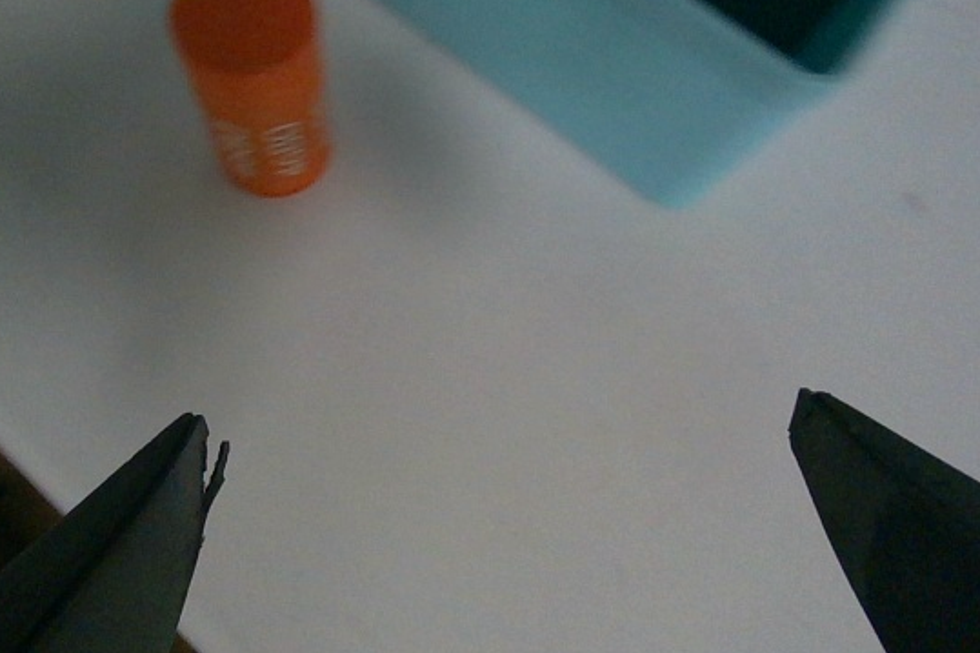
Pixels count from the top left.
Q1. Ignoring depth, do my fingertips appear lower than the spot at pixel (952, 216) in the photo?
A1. Yes.

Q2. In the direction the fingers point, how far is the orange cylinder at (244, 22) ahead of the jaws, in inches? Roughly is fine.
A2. It's 6 inches.

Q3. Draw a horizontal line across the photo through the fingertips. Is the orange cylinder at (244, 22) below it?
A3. No.

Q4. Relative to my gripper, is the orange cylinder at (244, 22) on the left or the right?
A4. That's left.

